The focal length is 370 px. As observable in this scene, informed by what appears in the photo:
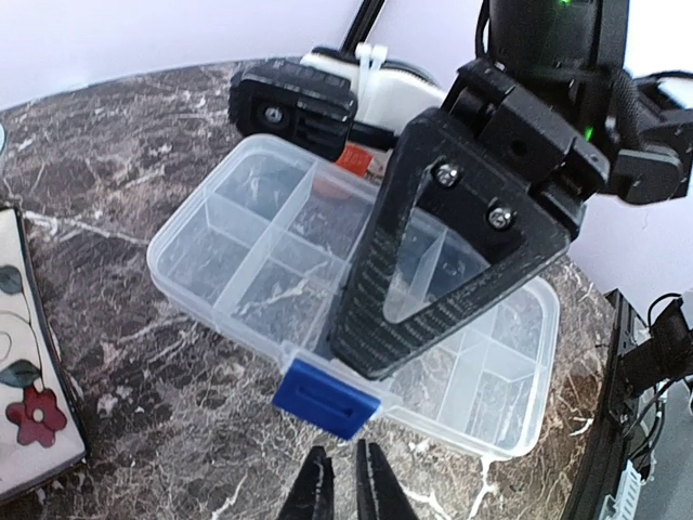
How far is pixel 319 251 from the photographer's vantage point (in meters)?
0.111

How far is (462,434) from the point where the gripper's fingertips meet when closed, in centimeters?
3.3

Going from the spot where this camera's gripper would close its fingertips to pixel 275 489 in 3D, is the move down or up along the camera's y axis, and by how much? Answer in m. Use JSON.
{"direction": "down", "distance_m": 0.089}

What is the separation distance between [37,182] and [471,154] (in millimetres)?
352

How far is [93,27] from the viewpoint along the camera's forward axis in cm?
32.9

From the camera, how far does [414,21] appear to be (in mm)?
621

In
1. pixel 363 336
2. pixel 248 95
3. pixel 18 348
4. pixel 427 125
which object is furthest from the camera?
pixel 18 348

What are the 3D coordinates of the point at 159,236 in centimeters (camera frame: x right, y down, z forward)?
(-5.2, -0.7, 10.0)

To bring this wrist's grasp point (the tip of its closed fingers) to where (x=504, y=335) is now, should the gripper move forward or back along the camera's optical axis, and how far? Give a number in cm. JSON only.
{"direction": "forward", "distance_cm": 1.8}

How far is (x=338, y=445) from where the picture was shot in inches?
9.23

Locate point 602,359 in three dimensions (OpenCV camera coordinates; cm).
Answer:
(36.6, 13.4, 41.0)

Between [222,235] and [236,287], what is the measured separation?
0.018 meters

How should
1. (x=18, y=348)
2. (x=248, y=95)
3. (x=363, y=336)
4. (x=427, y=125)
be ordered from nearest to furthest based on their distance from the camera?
(x=363, y=336) → (x=427, y=125) → (x=248, y=95) → (x=18, y=348)

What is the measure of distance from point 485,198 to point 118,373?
232mm

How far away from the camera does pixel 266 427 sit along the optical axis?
0.739 ft

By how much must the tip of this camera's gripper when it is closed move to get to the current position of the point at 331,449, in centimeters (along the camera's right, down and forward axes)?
(-0.6, 7.3, 13.9)

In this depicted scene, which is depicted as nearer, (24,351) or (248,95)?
(248,95)

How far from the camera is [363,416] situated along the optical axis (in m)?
0.091

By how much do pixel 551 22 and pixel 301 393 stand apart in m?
0.162

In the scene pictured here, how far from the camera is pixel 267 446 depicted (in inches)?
8.56

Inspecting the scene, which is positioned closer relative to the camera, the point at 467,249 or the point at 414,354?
the point at 414,354

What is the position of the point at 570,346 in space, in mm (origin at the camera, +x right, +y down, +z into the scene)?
(293, 106, 397)

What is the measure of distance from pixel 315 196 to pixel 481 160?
5.5 cm

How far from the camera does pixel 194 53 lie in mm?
479

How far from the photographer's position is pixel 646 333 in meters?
0.496

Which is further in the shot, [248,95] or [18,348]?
[18,348]

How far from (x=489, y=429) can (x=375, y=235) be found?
0.217 ft
